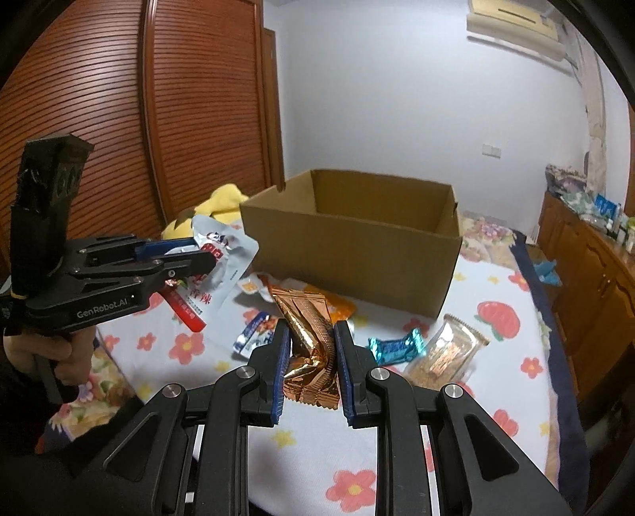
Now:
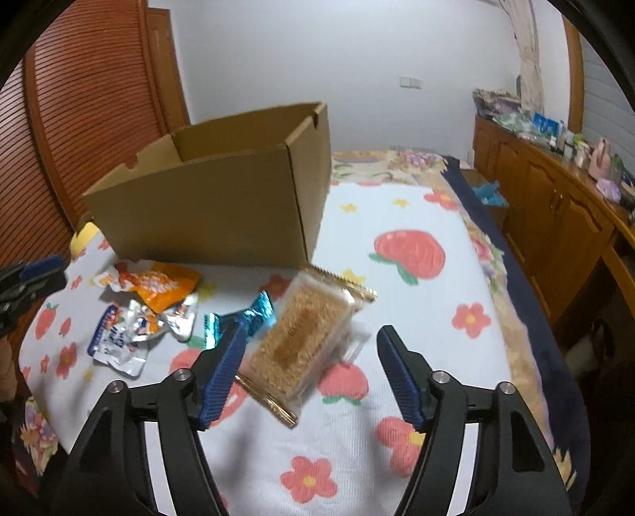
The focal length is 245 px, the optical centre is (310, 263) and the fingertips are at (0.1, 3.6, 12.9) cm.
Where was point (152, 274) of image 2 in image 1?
[312, 295]
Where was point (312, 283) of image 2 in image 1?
[454, 329]
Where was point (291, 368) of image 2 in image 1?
[438, 380]
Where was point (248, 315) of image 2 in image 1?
[406, 344]
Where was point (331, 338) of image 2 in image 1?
[464, 366]
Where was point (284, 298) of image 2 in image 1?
[429, 337]
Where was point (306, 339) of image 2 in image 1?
[449, 365]
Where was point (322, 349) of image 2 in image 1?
[458, 372]
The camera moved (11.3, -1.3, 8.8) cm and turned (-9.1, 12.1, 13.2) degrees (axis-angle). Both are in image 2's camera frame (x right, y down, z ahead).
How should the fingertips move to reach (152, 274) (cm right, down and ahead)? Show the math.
Same point in image 1: (312, 295)
Lens distortion: too large to triangulate
Depth ≈ 23.2 cm
Right of the camera ≈ -17.7 cm
Down from the camera ≈ 1.2 cm
Offset = (right, down, depth) − fingertips = (-17.7, 1.2, 23.2) − (0.1, 3.6, 12.9) = (-17.8, -2.4, 10.3) cm
Would the fingertips close on that exact spot? no
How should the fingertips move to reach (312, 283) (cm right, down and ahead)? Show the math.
Same point in image 1: (454, 329)
Lens distortion: too large to triangulate
Depth ≈ 17.3 cm
Right of the camera = (x − centre x) × depth / focal length = (312 − 310) × 17.3 / 245 = 0.1 cm
Down from the camera = (y − centre y) × depth / focal length = (283 − 263) × 17.3 / 245 = 1.4 cm
Offset = (right, down, depth) − fingertips = (0.1, 1.4, 17.3) − (0.1, 3.6, 12.9) = (0.0, -2.2, 4.4) cm
Would the fingertips close on that exact spot? no
